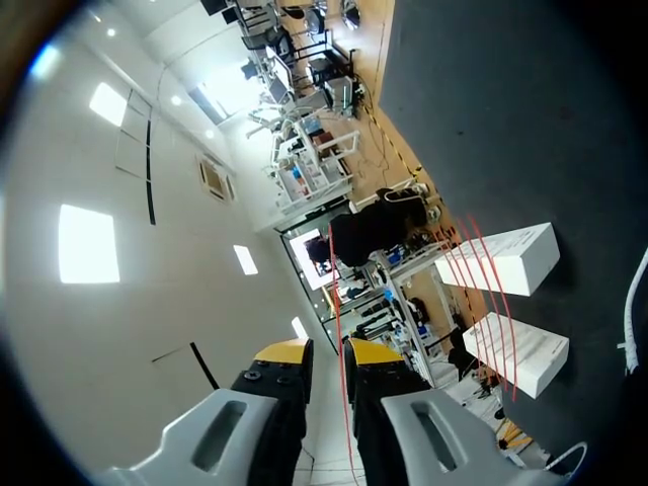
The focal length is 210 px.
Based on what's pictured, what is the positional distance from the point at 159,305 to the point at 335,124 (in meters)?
3.854

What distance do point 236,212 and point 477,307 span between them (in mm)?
4549

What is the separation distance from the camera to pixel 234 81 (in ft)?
12.144

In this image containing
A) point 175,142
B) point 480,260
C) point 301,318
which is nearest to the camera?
point 480,260

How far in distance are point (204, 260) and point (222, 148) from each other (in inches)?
144.12

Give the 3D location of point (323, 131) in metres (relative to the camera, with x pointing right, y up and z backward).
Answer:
(-0.141, 2.885, -4.723)

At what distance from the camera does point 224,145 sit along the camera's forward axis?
4782mm

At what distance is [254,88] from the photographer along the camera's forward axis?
4227 mm

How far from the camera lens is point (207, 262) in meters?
2.497

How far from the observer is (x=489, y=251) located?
0.274m

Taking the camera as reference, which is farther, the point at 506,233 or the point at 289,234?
the point at 289,234

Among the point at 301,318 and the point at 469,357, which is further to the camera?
the point at 301,318

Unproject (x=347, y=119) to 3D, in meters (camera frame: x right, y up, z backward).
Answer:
(0.285, 1.962, -2.850)

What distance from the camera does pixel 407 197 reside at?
1.361 metres

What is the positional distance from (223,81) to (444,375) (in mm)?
7098

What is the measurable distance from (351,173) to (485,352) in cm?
436.0

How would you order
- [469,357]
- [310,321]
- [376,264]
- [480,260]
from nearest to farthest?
[480,260]
[469,357]
[376,264]
[310,321]

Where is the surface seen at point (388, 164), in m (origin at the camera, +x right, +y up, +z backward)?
(0.737, 1.039, -2.451)

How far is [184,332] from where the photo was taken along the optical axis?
154.8 cm

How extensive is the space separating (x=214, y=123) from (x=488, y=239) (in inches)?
262.62

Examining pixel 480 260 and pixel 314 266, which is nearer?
pixel 480 260

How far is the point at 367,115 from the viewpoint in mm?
2216

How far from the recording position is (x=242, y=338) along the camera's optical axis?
2.484m
